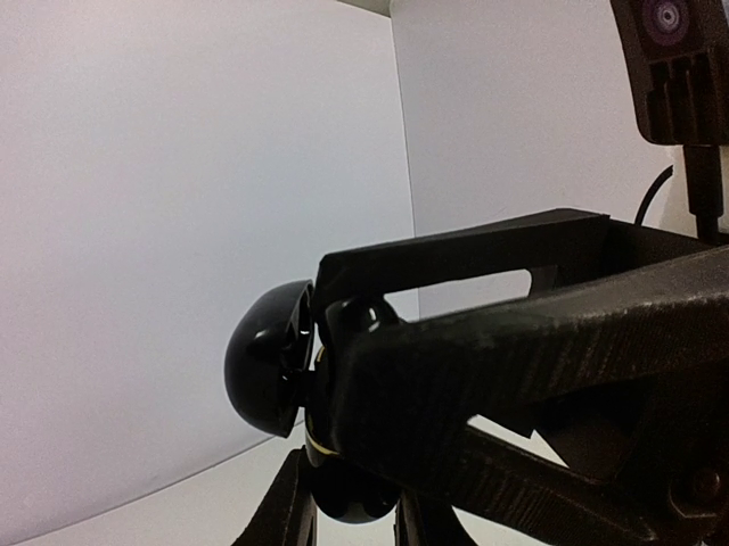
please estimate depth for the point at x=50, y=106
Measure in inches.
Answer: I'd say 16 in.
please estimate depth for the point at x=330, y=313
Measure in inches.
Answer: I'd say 3 in.
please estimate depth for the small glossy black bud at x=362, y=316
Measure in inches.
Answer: I'd say 3 in.
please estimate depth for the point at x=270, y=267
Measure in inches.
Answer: I'd say 28 in.
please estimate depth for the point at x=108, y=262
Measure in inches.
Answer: I'd say 19 in.
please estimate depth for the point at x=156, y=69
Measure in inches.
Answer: I'd say 20 in.
